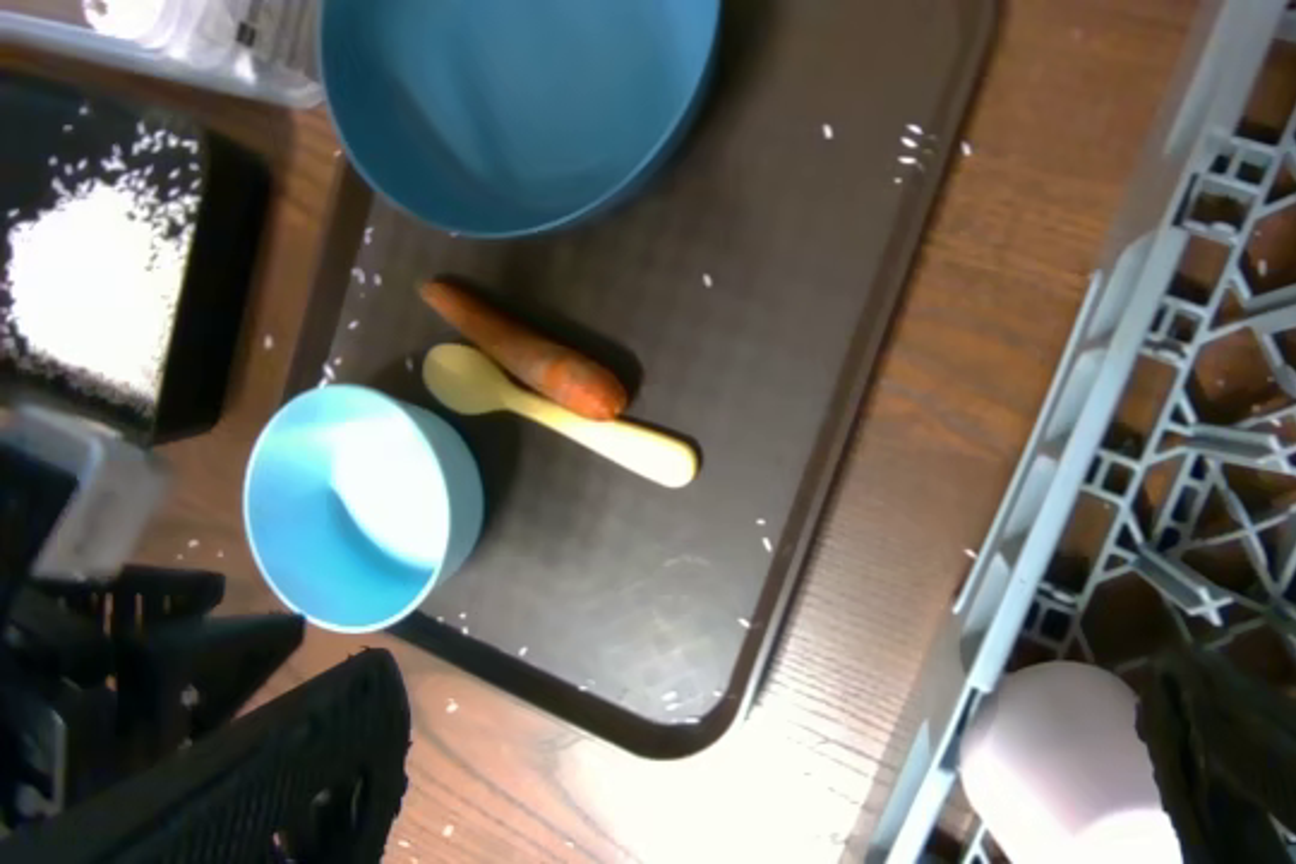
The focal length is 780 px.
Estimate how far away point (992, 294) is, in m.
0.343
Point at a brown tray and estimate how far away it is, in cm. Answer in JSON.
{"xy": [723, 289], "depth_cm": 37.0}
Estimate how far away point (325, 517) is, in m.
0.414
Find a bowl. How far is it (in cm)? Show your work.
Position in the image: (366, 495)
Endpoints: (271, 420), (435, 584)
Apparent size = √((435 − 271)² + (584 − 420)²) = 232 px
Physical size ≈ 11.4 cm
Distance = focal length × physical size ÷ apparent size = 780 × 11.4 ÷ 232 = 38.3 cm
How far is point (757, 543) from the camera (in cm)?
36.9
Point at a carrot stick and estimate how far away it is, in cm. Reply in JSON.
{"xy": [553, 368], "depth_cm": 36.5}
